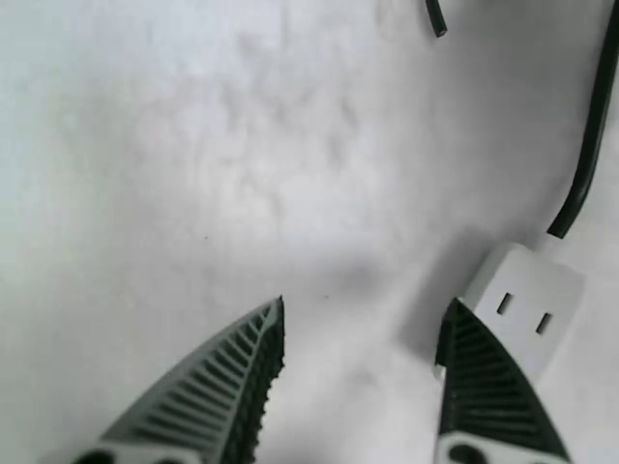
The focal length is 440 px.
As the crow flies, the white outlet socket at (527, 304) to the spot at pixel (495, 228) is 3 cm.
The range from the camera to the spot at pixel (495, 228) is 15 cm.
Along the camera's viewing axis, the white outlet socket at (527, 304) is 14 cm out.
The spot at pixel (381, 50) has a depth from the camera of 16 cm.
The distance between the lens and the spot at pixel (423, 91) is 15 cm.
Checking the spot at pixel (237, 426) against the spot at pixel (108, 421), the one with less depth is the spot at pixel (237, 426).
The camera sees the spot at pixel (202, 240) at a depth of 17 cm.
